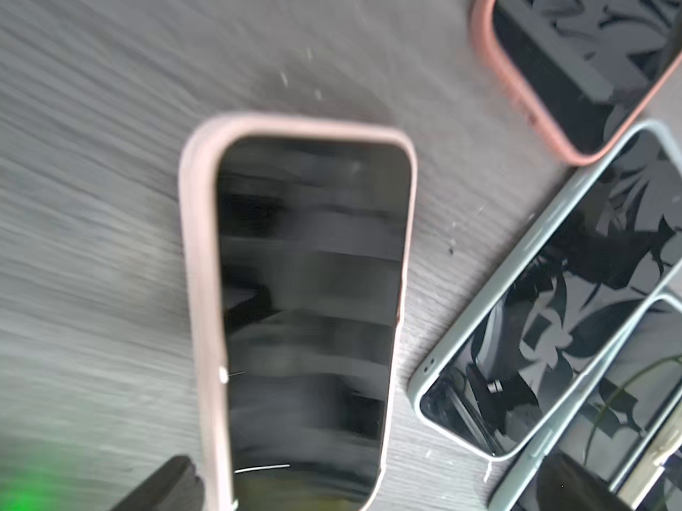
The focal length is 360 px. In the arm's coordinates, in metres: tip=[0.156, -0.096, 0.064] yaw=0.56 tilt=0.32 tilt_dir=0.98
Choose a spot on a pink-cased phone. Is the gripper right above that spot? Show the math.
Pink-cased phone: pixel (210, 359)
Going straight down, the gripper lands at: (331, 390)
Error right in the picture ≈ -0.037 m
Error up in the picture ≈ 0.022 m
Picture right, in the arm's axes = (cos(yaw), sin(yaw)) = (cos(0.56), sin(0.56)) = (0.847, 0.531)
Picture up, in the arm's axes = (-sin(yaw), cos(yaw)) = (-0.531, 0.847)
Move = error right × picture right + error up × picture up = -0.037 × (0.847, 0.531) + 0.022 × (-0.531, 0.847) = (-0.043, -0.001) m
Target = tip + move = (0.156, -0.096) + (-0.043, -0.001) = (0.113, -0.097) m
Length of the move = √((-0.043)² + (-0.001)²) = 0.043 m
Lined up (within 0.02 m)? 0.043 ≥ 0.02, so no
